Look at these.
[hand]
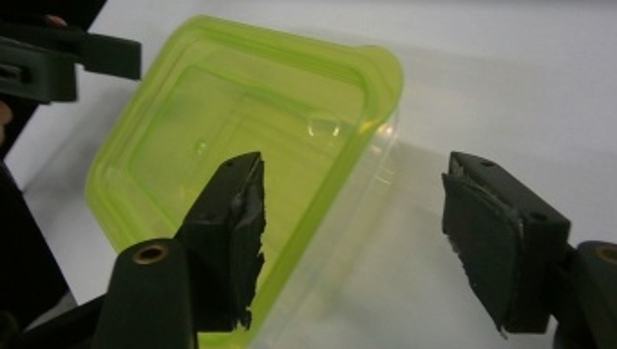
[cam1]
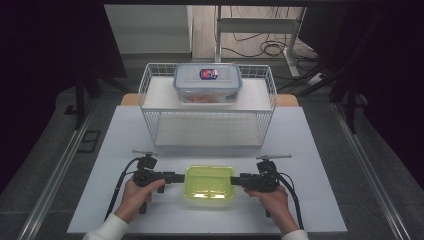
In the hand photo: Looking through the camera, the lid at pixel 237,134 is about 22 cm away.
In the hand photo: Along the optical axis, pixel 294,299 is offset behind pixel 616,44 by 4 cm.
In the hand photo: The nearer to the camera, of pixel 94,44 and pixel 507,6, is pixel 507,6.
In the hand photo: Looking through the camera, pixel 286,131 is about 20 cm away.
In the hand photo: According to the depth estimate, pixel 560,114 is 13 cm from the camera.
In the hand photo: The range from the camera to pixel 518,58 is 14 cm.
